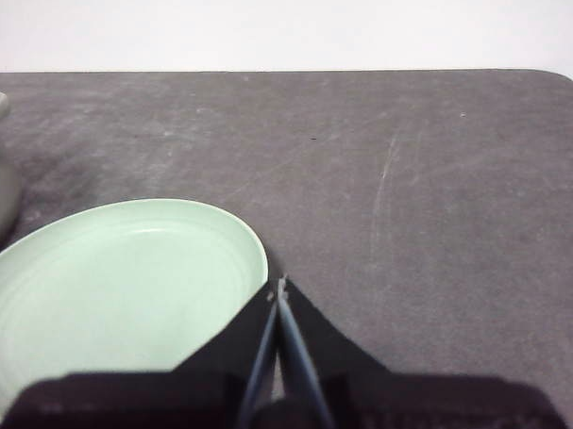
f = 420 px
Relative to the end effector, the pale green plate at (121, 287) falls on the left.
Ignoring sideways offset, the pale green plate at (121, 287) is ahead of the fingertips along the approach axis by 150 mm.
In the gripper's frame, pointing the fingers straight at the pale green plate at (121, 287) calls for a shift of 112 mm left and 91 mm down.
